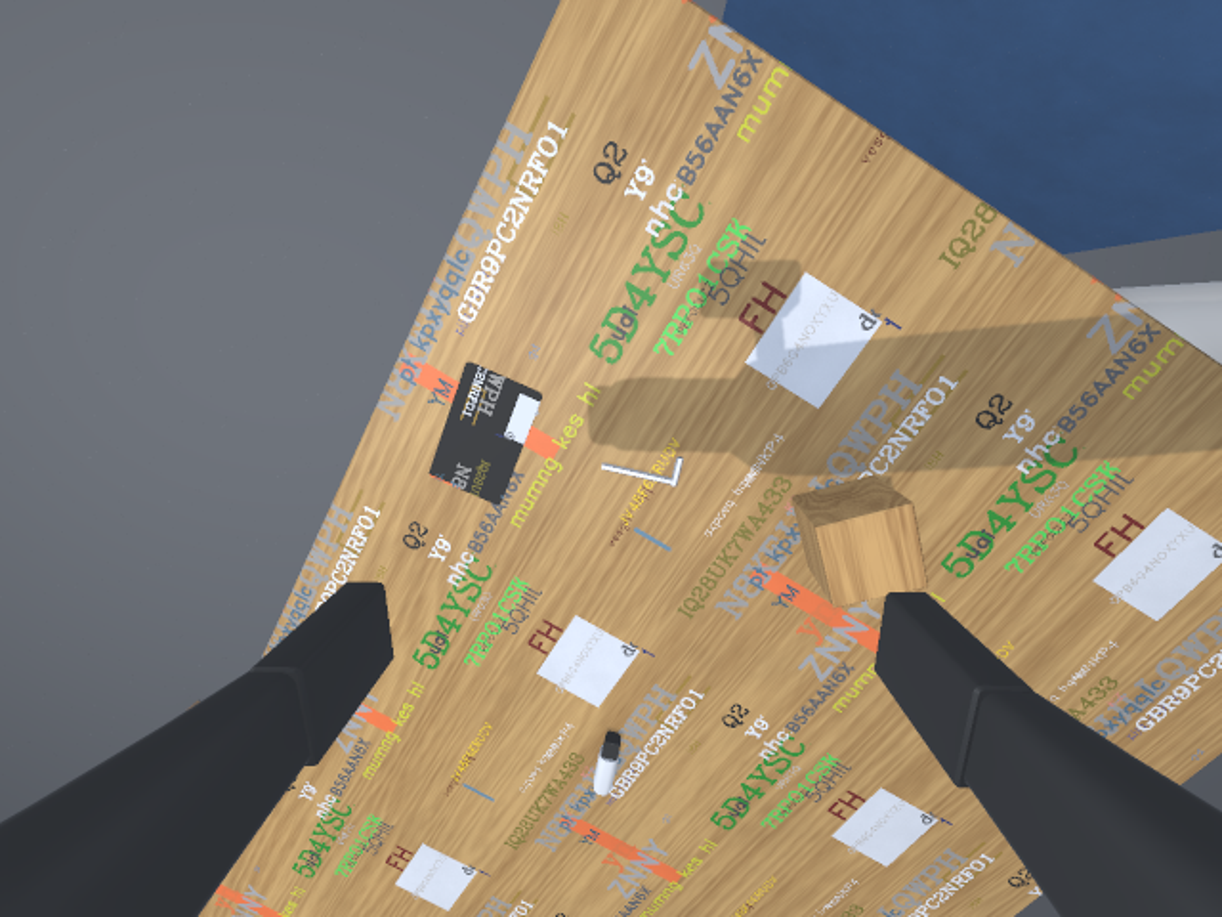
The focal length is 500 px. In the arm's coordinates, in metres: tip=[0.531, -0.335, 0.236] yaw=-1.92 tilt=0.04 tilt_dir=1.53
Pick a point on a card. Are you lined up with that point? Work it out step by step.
Card: pixel (484, 432)
Where the gripper would land: (643, 418)
Gap right in the image: about -0.108 m
Gap up in the image: about -0.011 m
Image right, in the arm's axes = (cos(yaw), sin(yaw)) = (cos(-1.92), sin(-1.92)) = (-0.342, -0.940)
Image up, in the arm's axes = (-sin(yaw), cos(yaw)) = (0.940, -0.342)
Move = gap right * image right + gap up * image up = -0.108 * (-0.342, -0.940) + (-0.011) * (0.940, -0.342) = (0.027, 0.105) m
Goal = tip + move = (0.531, -0.335) + (0.027, 0.105) = (0.558, -0.230) m
Distance to move = sqrt(0.027^2 + 0.105^2) = 0.108 m
Lined up (within 0.02 m)? 0.108 >= 0.02, so no
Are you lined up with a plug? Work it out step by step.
Plug: pixel (608, 763)
Where the gripper would land: (643, 418)
Gap right in the image: about -0.023 m
Gap up in the image: about -0.265 m
Image right, in the arm's axes = (cos(yaw), sin(yaw)) = (cos(-1.92), sin(-1.92)) = (-0.342, -0.940)
Image up, in the arm's axes = (-sin(yaw), cos(yaw)) = (0.940, -0.342)
Move = gap right * image right + gap up * image up = -0.023 * (-0.342, -0.940) + (-0.265) * (0.940, -0.342) = (-0.241, 0.112) m
Goal = tip + move = (0.531, -0.335) + (-0.241, 0.112) = (0.290, -0.223) m
Distance to move = sqrt((-0.241)^2 + 0.112^2) = 0.266 m
Lined up (within 0.02 m)? 0.266 >= 0.02, so no
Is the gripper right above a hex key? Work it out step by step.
Hex key: pixel (646, 474)
Where the gripper would land: (643, 418)
Gap right in the image: about 0.002 m
Gap up in the image: about -0.038 m
Image right, in the arm's axes = (cos(yaw), sin(yaw)) = (cos(-1.92), sin(-1.92)) = (-0.342, -0.940)
Image up, in the arm's axes = (-sin(yaw), cos(yaw)) = (0.940, -0.342)
Move = gap right * image right + gap up * image up = 0.002 * (-0.342, -0.940) + (-0.038) * (0.940, -0.342) = (-0.036, 0.011) m
Goal = tip + move = (0.531, -0.335) + (-0.036, 0.011) = (0.495, -0.324) m
Distance to move = sqrt((-0.036)^2 + 0.011^2) = 0.038 m
Lined up (within 0.02 m)? 0.038 >= 0.02, so no
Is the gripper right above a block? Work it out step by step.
Block: pixel (860, 541)
Where the gripper would land: (643, 418)
Gap right in the image: about 0.122 m
Gap up in the image: about -0.059 m
Image right, in the arm's axes = (cos(yaw), sin(yaw)) = (cos(-1.92), sin(-1.92)) = (-0.342, -0.940)
Image up, in the arm's axes = (-sin(yaw), cos(yaw)) = (0.940, -0.342)
Move = gap right * image right + gap up * image up = 0.122 * (-0.342, -0.940) + (-0.059) * (0.940, -0.342) = (-0.097, -0.095) m
Goal = tip + move = (0.531, -0.335) + (-0.097, -0.095) = (0.434, -0.430) m
Distance to move = sqrt((-0.097)^2 + (-0.095)^2) = 0.136 m
Lined up (within 0.02 m)? 0.136 >= 0.02, so no
